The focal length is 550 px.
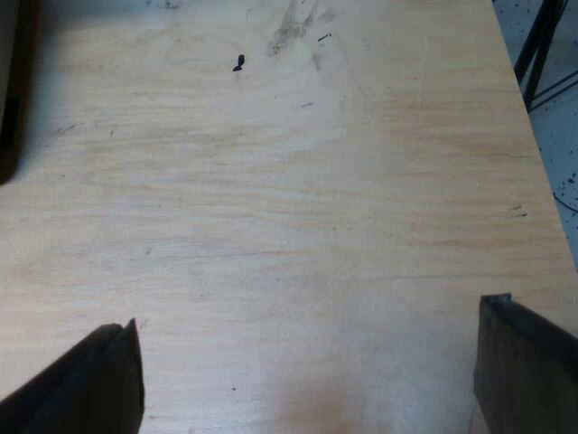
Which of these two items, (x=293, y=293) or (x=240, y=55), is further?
(x=240, y=55)

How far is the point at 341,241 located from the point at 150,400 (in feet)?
0.390

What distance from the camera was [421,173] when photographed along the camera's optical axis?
29.9 centimetres

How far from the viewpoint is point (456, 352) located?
258mm

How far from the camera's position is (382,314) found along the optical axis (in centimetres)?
26.7

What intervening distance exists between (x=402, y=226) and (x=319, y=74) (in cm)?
10.9

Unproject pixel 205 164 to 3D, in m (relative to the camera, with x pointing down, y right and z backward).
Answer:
(-0.035, -0.051, -0.307)

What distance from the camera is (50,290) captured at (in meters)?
0.279

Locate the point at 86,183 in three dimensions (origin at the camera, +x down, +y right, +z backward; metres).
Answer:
(-0.024, -0.116, -0.305)

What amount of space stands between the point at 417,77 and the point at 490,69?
0.043 metres

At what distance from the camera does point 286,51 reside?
0.339 m

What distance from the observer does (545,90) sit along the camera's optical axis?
4.131ft

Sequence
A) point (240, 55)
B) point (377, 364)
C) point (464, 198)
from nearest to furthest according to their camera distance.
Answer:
1. point (377, 364)
2. point (464, 198)
3. point (240, 55)

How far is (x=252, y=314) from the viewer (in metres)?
0.269

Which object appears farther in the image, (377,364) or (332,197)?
(332,197)

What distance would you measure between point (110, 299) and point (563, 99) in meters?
1.251

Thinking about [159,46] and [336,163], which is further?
[159,46]

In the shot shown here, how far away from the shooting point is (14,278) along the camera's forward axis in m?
0.282

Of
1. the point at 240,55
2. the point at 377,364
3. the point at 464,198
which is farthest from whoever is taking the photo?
the point at 240,55

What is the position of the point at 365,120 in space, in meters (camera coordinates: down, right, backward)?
(-0.060, 0.039, -0.315)

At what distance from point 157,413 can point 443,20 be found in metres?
0.278

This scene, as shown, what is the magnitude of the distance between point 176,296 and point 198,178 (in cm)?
6.7

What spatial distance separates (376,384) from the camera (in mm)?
253
